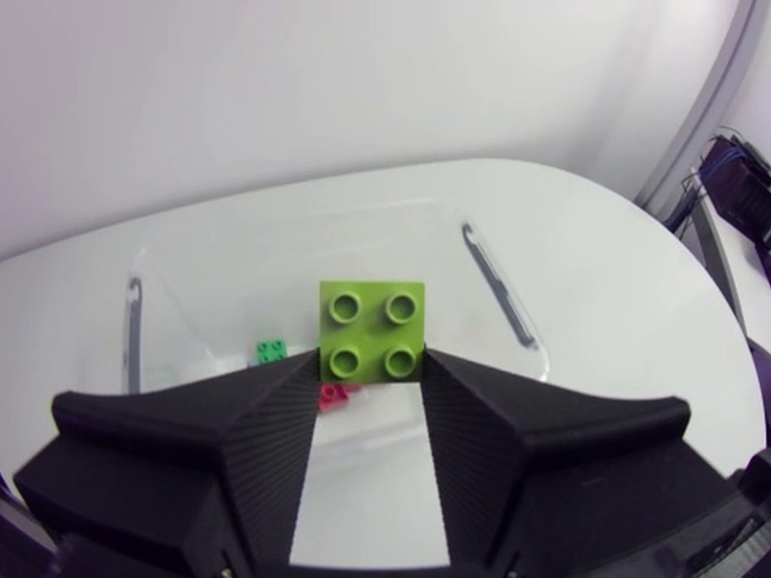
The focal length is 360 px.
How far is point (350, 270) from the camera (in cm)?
31.8
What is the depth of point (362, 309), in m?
0.101
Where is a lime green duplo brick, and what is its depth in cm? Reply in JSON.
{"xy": [373, 310], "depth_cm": 10.1}
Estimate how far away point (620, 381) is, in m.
0.402
